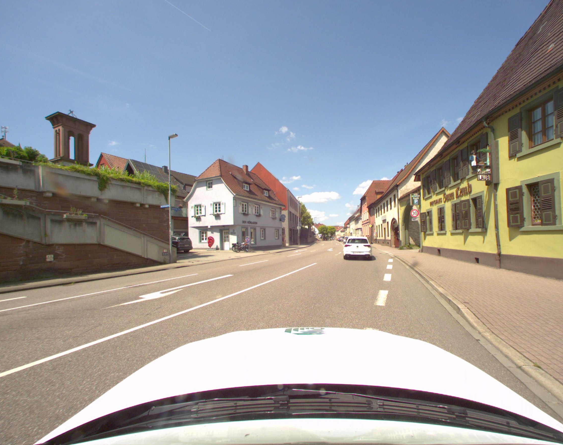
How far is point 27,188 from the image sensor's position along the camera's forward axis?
13033mm

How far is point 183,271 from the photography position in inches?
512

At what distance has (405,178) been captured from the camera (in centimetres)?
2302

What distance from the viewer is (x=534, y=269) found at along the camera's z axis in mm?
7232

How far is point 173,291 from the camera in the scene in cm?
714

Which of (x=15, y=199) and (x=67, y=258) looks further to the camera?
(x=15, y=199)

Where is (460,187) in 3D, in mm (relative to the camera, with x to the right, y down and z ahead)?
(8973, -1710, 11655)

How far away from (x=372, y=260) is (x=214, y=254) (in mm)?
14045

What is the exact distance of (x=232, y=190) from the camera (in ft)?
84.9

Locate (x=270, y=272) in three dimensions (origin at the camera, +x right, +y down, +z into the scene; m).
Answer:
(-0.45, 2.11, 10.44)

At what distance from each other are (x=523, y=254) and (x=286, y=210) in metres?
35.3

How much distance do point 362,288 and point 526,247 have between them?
19.6ft

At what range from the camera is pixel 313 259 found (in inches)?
613

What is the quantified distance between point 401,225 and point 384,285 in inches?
702

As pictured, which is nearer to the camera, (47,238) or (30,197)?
(47,238)

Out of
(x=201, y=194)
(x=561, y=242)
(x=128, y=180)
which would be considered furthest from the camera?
(x=201, y=194)

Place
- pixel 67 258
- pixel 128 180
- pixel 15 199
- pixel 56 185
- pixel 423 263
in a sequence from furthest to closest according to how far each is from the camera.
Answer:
pixel 128 180
pixel 56 185
pixel 15 199
pixel 67 258
pixel 423 263

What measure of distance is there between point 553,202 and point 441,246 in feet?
25.6

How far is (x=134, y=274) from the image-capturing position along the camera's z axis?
12.4 metres

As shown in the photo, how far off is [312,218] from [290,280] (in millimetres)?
65621

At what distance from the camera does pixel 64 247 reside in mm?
11951

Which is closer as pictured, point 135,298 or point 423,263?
point 135,298

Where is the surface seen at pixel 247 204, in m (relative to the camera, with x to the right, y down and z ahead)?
(-3.64, -1.89, 27.89)
